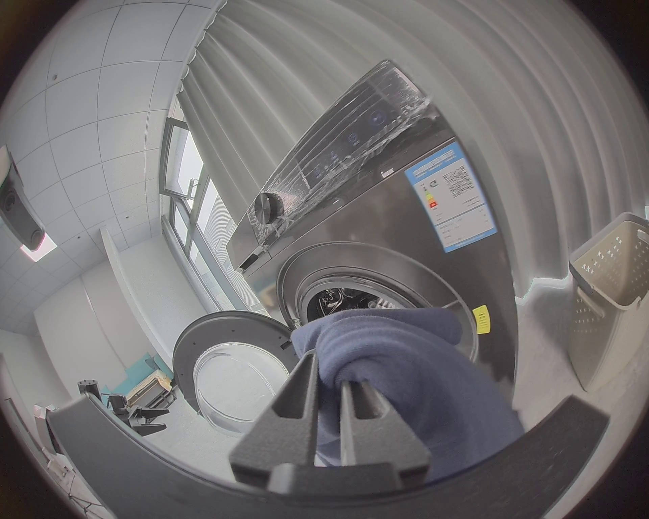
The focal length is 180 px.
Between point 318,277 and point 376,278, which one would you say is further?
point 318,277

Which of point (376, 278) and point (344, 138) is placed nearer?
point (344, 138)

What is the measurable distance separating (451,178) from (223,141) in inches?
56.01

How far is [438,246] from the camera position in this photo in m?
0.193

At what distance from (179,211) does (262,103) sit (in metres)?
2.587

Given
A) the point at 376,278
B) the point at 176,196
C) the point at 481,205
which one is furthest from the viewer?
the point at 176,196

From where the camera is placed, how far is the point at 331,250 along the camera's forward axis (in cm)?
29.1

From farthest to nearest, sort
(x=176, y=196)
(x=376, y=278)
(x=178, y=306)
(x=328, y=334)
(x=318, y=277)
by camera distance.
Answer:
(x=178, y=306) → (x=176, y=196) → (x=318, y=277) → (x=376, y=278) → (x=328, y=334)

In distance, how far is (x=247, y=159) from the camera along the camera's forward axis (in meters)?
0.967

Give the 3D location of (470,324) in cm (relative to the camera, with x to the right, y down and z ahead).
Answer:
(21.7, 9.8, 20.7)

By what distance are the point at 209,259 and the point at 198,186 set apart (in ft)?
3.825

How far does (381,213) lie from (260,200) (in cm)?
21.5

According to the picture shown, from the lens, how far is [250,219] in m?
0.370

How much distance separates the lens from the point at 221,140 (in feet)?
3.298

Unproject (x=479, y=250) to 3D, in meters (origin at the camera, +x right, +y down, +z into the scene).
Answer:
(0.182, -0.009, 0.165)

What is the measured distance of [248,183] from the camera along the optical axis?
1.052m

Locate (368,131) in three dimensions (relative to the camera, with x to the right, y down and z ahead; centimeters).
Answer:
(5.0, -14.3, 16.8)

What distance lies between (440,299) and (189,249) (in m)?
4.036

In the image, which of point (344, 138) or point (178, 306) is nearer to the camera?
point (344, 138)

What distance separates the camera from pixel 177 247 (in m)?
3.013

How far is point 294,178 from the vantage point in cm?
25.6

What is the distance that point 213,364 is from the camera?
15.44 inches

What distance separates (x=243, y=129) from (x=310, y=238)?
1.084 metres
